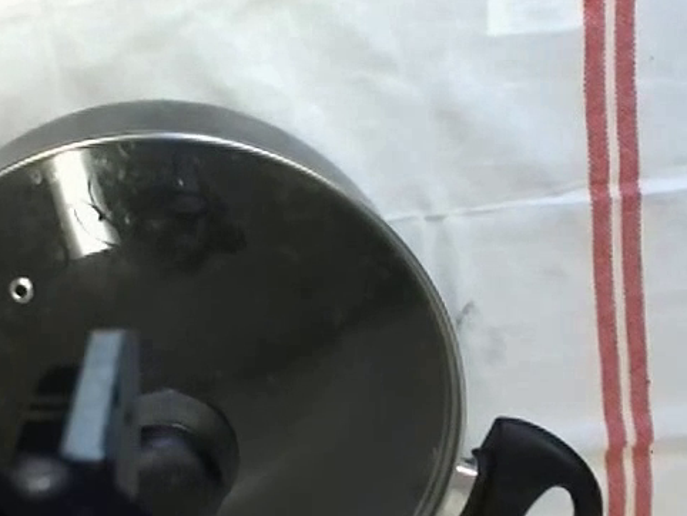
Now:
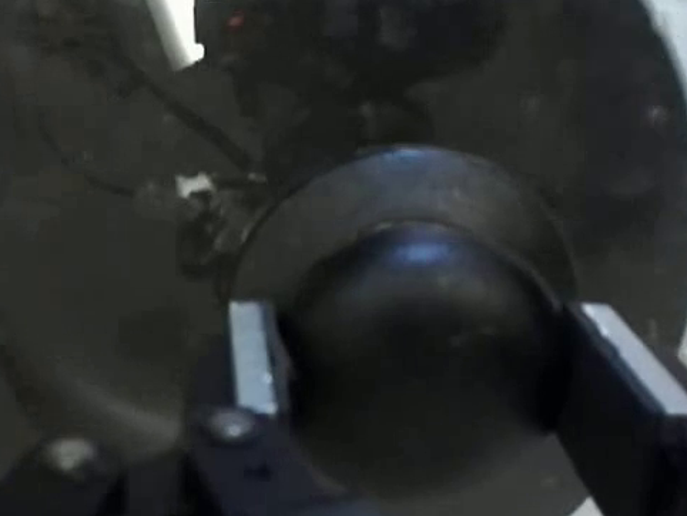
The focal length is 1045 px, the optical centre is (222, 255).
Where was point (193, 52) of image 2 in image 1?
hidden
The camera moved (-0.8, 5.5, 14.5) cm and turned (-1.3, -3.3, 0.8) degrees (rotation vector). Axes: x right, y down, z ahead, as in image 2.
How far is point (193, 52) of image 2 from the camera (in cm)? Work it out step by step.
Match in image 1: hidden, so can't triangulate
Estimated depth ≈ 18.9 cm
